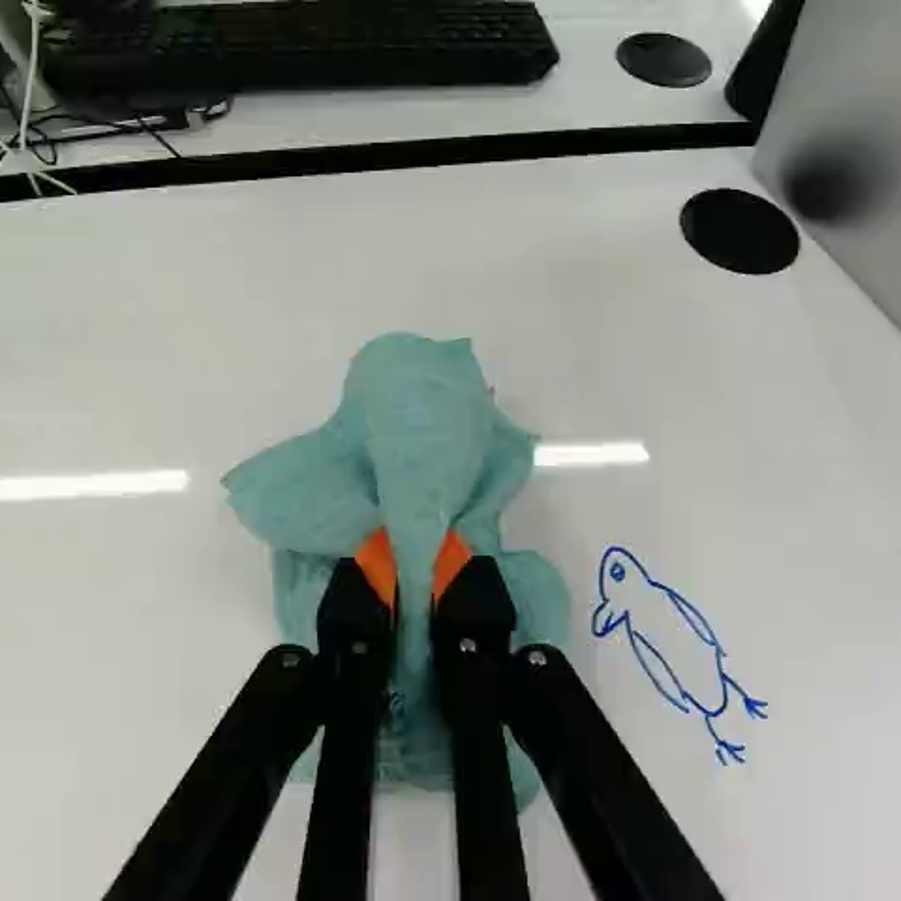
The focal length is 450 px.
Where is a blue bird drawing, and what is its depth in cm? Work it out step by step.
Position in the image: (674, 648)
Edge pixels: (648, 680), (707, 621)
Size in pixels = √((707 - 648)² + (680 - 621)²) = 83 px
True size ≈ 4.6 cm
Distance from the camera = focal length · true size / size in pixels = 450 · 4.6 / 83 = 24.9 cm
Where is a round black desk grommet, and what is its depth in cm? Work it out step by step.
Position in the image: (740, 229)
Edge pixels: (680, 212), (799, 252)
Size in pixels = √((799 - 680)² + (252 - 212)²) = 126 px
True size ≈ 9.2 cm
Distance from the camera = focal length · true size / size in pixels = 450 · 9.2 / 126 = 32.9 cm
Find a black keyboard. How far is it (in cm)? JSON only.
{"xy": [301, 45], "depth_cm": 37.6}
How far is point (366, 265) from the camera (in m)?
0.333
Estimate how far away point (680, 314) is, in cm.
31.4
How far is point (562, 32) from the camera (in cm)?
43.4
